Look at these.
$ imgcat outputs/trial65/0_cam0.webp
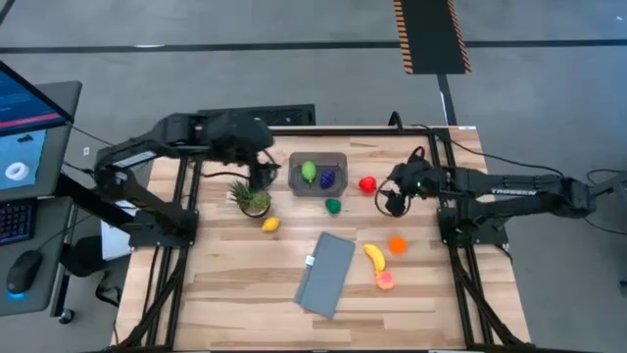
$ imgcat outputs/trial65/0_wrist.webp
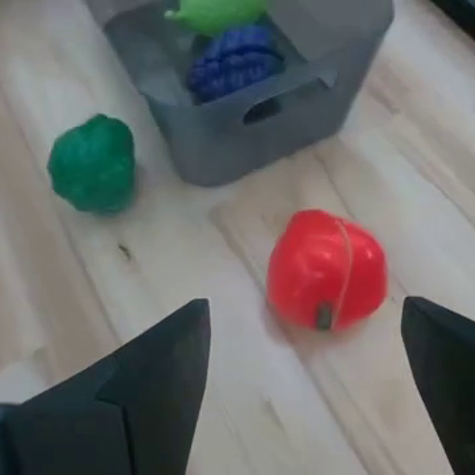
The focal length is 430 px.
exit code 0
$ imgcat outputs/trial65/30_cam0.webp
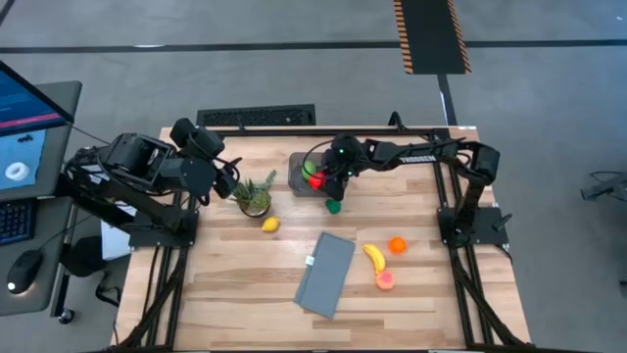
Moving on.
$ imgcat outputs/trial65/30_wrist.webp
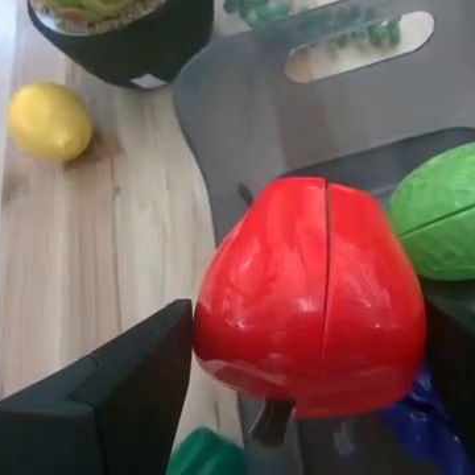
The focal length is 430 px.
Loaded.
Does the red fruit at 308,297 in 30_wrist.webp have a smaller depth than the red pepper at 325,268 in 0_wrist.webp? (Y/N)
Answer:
Y
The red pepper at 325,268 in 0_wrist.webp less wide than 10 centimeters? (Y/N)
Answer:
Y
